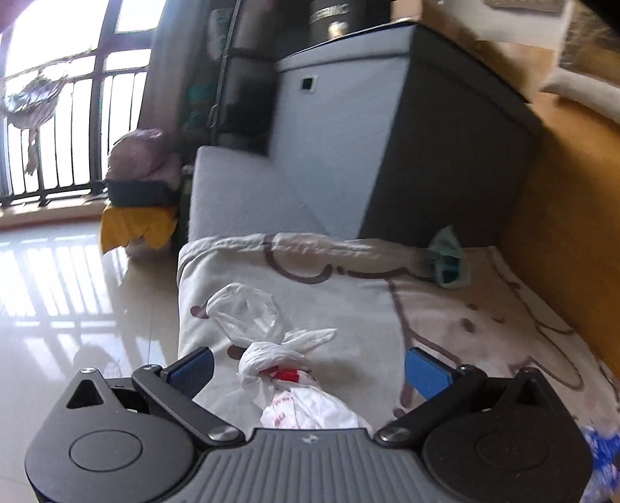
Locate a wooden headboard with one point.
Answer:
(561, 213)

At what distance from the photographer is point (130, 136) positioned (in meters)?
0.890

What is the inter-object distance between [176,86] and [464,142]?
138.9 cm

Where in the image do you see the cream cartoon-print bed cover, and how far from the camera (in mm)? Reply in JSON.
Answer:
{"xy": [388, 309], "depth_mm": 336}

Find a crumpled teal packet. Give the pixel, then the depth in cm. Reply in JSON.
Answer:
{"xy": [448, 259], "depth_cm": 38.4}

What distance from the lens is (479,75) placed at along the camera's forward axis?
0.277m

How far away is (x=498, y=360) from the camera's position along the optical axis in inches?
11.74

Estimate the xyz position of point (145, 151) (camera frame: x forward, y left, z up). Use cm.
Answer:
(93.1, 65.6, 52.2)

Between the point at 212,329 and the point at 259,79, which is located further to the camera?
the point at 259,79

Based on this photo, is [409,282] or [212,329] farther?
[409,282]

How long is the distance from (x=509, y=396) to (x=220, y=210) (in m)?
0.499

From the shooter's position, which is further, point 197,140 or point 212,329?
point 197,140

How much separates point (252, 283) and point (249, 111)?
84.5cm

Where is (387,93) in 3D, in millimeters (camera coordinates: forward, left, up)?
(313, -102, 251)

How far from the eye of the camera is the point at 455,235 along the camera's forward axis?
1.516 feet

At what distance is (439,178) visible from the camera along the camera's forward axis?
1.248ft

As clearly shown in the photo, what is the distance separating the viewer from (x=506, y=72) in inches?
16.18

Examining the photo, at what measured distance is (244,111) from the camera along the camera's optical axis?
0.872 meters

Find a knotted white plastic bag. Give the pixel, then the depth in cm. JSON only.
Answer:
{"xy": [279, 366], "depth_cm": 19.2}

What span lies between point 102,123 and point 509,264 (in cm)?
195.2

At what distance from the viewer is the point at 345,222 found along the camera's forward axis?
0.439 meters
